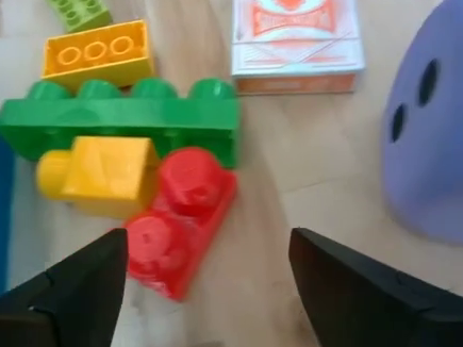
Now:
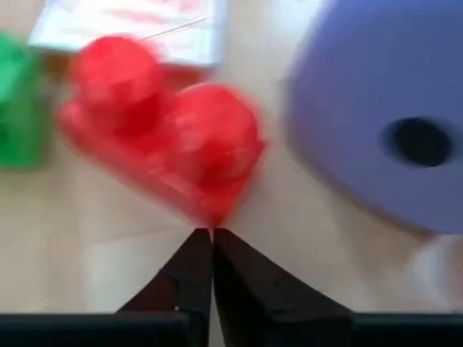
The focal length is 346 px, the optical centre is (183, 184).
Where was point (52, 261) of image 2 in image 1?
[267, 217]
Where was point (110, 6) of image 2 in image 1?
[277, 37]
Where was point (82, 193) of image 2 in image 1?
[277, 172]
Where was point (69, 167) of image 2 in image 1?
[264, 156]
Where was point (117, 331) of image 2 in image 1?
on the gripper
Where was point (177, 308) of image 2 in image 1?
on the gripper
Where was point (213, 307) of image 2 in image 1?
on the gripper
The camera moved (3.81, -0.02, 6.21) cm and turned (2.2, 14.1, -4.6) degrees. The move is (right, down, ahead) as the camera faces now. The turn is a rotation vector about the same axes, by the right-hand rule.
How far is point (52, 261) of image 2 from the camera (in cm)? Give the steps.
Same point in image 1: (267, 217)
Lens distortion: small
With the camera's turn undone = (267, 217) rotated by (-2.2, -14.1, 4.6) degrees = (177, 233)
Parallax in x = 177 - 52 = 125 px
Pixels from centre = 177 - 183 = -6 px
Depth = (focal length × move right - pixels from centre × move ahead) / parallax = (346 × 3.81 - (-6) × 6.21) / 125 = (1318.26 - (-37.26)) / 125 = 1355.52 / 125 = 10.8 cm
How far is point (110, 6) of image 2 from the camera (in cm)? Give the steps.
Same point in image 1: (277, 37)
Lens distortion: small
With the camera's turn undone = (277, 37) rotated by (-2.2, -14.1, 4.6) degrees = (199, 62)
Parallax in x = 199 - 110 = 89 px
Pixels from centre = 199 - 183 = 16 px
Depth = (focal length × move right - pixels from centre × move ahead) / parallax = (346 × 3.81 - 16 × 6.21) / 89 = (1318.26 - 99.36) / 89 = 1218.9 / 89 = 13.7 cm
